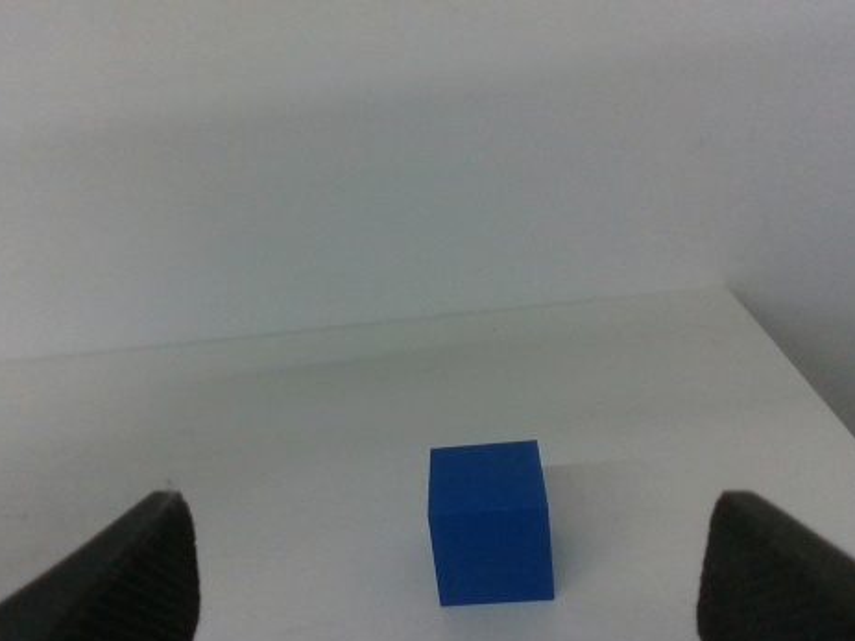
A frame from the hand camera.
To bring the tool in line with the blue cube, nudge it right.
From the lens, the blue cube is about 34.1 cm away.
